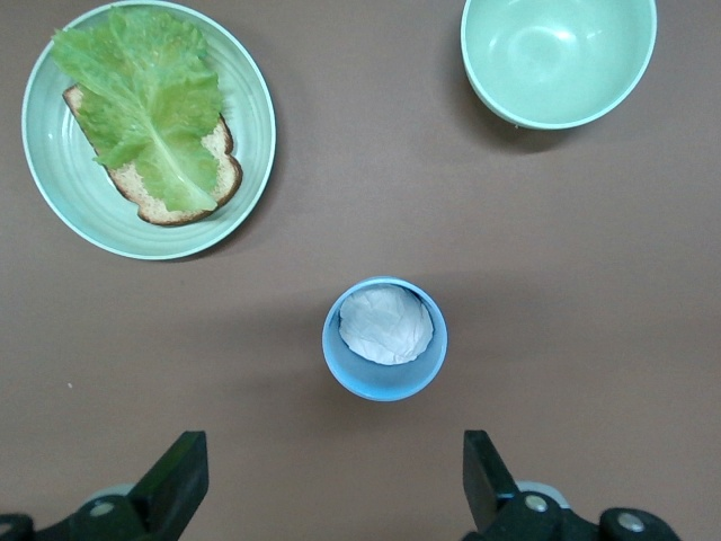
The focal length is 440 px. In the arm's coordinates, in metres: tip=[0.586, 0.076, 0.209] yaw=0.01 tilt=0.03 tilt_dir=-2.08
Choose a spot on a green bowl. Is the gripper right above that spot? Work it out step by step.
Green bowl: at (552, 64)
Going straight down, the gripper lands at: (354, 330)
Offset right in the image ≈ 0.161 m
Offset up in the image ≈ 0.203 m
Image right, in the arm's axes = (cos(yaw), sin(yaw)) = (cos(0.01), sin(0.01)) = (1.000, 0.010)
Image up, in the arm's axes = (-sin(yaw), cos(yaw)) = (-0.010, 1.000)
Move = offset right * image right + offset up * image up = 0.161 * (1.000, 0.010) + 0.203 * (-0.010, 1.000) = (0.159, 0.205) m
Goal = tip + move = (0.586, 0.076) + (0.159, 0.205) = (0.745, 0.281) m
Length of the move = sqrt(0.159^2 + 0.205^2) = 0.259 m
Lined up (within 0.02 m)? 0.259 >= 0.02, so no
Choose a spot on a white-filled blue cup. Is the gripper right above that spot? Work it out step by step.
White-filled blue cup: at (372, 380)
Going straight down, the gripper lands at: (354, 330)
Offset right in the image ≈ 0.013 m
Offset up in the image ≈ -0.028 m
Image right, in the arm's axes = (cos(yaw), sin(yaw)) = (cos(0.01), sin(0.01)) = (1.000, 0.010)
Image up, in the arm's axes = (-sin(yaw), cos(yaw)) = (-0.010, 1.000)
Move = offset right * image right + offset up * image up = 0.013 * (1.000, 0.010) + (-0.028) * (-0.010, 1.000) = (0.013, -0.028) m
Goal = tip + move = (0.586, 0.076) + (0.013, -0.028) = (0.599, 0.048) m
Length of the move = sqrt(0.013^2 + (-0.028)^2) = 0.031 m
Lined up (within 0.02 m)? 0.031 >= 0.02, so no
